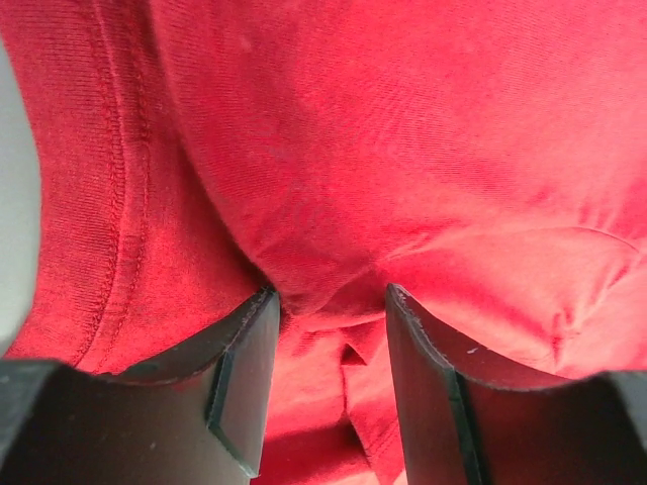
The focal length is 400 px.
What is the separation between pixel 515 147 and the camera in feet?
0.50

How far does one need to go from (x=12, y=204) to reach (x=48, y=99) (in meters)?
0.03

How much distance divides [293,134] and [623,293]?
25.4cm

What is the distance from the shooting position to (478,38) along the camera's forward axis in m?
0.12

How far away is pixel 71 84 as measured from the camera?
0.09 m

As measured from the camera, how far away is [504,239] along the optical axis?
0.18 metres

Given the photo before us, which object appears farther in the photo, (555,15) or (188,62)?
(555,15)

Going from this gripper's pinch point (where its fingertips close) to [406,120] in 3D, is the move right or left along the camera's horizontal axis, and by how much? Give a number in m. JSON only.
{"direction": "right", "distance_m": 0.024}

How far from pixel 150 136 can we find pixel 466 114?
10.2cm

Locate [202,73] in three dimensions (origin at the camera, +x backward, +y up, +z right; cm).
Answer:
(-10.0, 4.3, -3.2)

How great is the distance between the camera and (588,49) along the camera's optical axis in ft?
0.47

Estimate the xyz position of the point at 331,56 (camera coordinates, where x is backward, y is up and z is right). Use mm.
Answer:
(-109, 52, 1)

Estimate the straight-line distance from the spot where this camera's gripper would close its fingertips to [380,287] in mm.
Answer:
23

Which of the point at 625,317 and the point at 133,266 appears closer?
the point at 133,266

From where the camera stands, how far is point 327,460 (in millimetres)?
215

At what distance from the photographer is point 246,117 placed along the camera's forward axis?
110 millimetres

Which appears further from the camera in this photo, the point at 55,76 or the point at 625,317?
the point at 625,317

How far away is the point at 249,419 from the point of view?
0.10 meters

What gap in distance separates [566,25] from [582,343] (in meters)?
0.23

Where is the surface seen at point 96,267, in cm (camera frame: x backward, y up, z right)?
(-11.3, -0.7, -6.7)

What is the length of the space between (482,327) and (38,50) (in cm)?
20.8

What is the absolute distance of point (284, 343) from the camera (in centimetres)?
16.0

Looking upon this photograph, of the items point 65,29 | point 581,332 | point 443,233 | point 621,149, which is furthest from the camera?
point 581,332

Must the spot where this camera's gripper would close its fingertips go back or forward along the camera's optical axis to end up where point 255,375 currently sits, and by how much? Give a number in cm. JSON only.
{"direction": "back", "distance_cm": 4.4}

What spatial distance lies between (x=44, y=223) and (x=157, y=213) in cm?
2.8

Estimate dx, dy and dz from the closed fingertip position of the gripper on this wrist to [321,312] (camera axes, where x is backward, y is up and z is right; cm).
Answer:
(-0.3, -0.8, -0.4)

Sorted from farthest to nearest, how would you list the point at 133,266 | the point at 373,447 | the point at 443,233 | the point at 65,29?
the point at 373,447 > the point at 443,233 > the point at 133,266 > the point at 65,29
